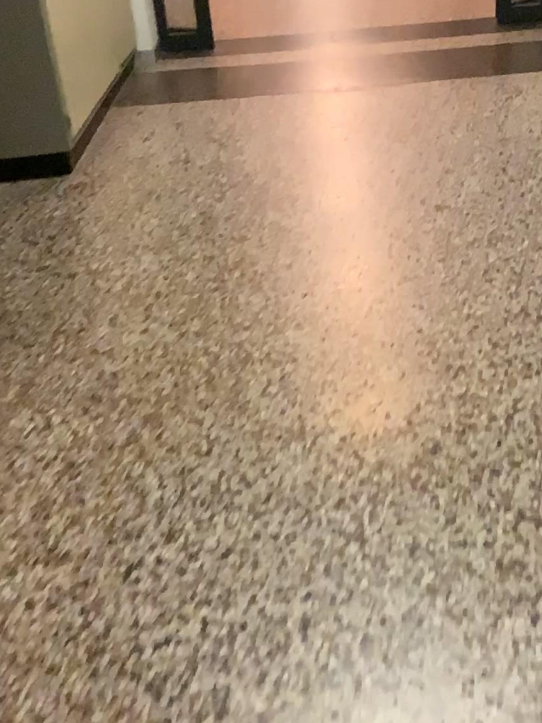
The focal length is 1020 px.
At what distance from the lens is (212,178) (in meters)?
4.23

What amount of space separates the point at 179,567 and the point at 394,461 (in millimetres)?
559

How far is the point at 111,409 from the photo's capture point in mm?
2680

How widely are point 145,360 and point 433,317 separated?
2.73ft

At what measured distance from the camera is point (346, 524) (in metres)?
2.17

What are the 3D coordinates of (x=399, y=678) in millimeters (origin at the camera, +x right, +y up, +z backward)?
(223, -546, -1782)

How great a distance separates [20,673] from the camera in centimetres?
189

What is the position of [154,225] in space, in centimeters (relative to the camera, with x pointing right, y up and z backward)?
(-43, 50, -381)

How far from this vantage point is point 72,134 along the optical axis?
457 cm

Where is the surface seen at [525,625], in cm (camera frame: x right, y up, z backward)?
(46, -48, -185)

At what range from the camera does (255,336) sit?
2.96 metres

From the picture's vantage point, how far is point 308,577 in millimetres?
2036

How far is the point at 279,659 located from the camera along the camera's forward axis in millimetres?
1853

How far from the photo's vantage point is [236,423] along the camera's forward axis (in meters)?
2.56
